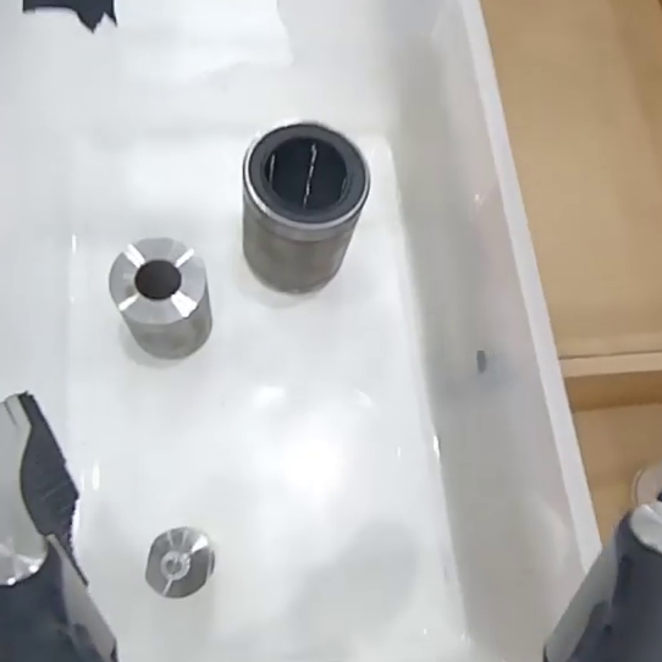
**The small metal disc at (x=181, y=563) — how wide is it in reality? In millimeters, please.**
24 mm

**Which one is deeper in the image, the holed metal cylinder at (x=161, y=299) or the bin at (x=511, y=247)?**
the holed metal cylinder

**Estimate the distance between the camera and the small metal disc at (x=181, y=563). In millimeters, please.**
209 mm

